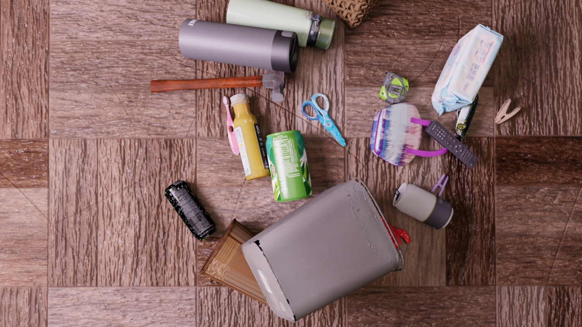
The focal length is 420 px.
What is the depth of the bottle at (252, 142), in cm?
90.9
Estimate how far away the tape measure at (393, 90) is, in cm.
91.8
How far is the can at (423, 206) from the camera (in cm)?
89.9
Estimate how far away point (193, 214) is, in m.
0.880
